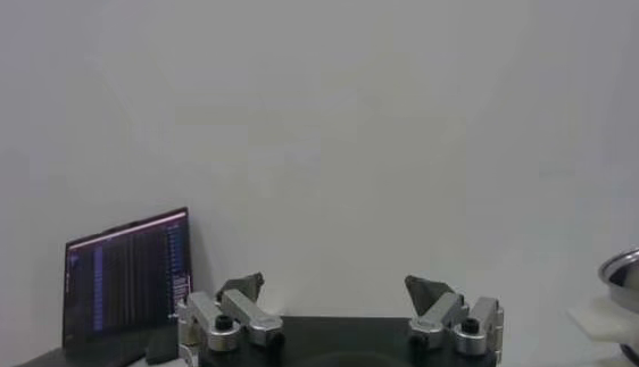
<question>Which of the laptop at 127,277 and the point at 15,103 is at the greater distance from the camera?</question>
<answer>The point at 15,103.</answer>
<question>Which is farther from the spot the photo was taken from, the point at 221,164 or the point at 403,215?</question>
<answer>The point at 221,164.</answer>
<question>Work out which of the point at 143,330 and the point at 622,188 is closer to the camera.</question>
<answer>The point at 622,188.</answer>
<question>Which object, the point at 333,22 or the point at 160,71, has more distance to the camera?</question>
<answer>The point at 160,71.</answer>
